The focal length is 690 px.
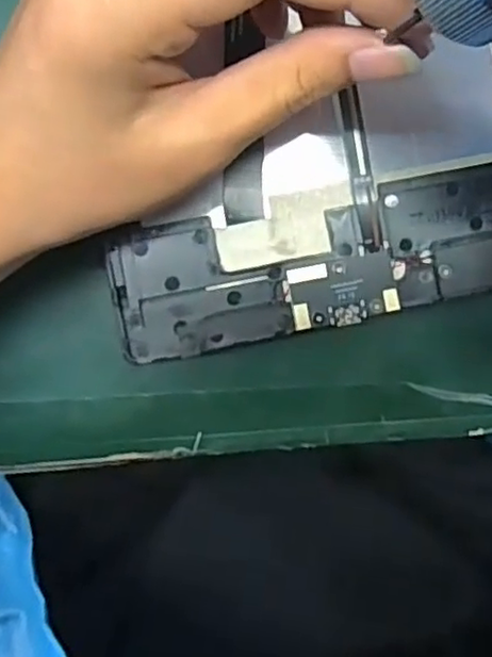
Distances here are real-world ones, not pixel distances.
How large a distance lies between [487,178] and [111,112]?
5.30 inches

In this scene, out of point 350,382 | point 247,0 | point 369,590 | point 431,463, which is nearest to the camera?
point 247,0

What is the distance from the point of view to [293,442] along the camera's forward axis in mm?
268

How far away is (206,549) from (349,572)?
0.07 meters

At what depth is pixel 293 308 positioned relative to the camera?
0.23 m

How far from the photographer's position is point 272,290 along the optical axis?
23.4cm

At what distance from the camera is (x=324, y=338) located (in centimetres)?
26.3

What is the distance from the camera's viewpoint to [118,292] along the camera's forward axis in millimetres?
234

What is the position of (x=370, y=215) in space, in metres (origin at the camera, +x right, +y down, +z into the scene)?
(0.042, -0.038, 0.229)

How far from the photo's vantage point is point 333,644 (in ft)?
1.09

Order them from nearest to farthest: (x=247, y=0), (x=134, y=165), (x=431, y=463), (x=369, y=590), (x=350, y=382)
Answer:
(x=247, y=0) → (x=134, y=165) → (x=350, y=382) → (x=369, y=590) → (x=431, y=463)

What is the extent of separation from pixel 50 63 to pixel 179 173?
41 mm

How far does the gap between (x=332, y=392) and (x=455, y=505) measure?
161mm

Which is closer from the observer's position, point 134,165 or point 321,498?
point 134,165

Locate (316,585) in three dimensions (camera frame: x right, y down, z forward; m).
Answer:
(0.034, 0.116, 0.344)

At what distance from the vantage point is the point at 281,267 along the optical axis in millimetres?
233

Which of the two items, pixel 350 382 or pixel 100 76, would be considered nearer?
pixel 100 76

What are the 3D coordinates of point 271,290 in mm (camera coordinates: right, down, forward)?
(9, -13, 234)

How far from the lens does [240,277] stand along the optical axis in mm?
234

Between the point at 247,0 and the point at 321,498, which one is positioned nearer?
the point at 247,0

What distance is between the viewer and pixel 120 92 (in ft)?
0.51

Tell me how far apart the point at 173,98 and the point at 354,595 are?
0.860ft

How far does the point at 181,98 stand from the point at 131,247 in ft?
0.24
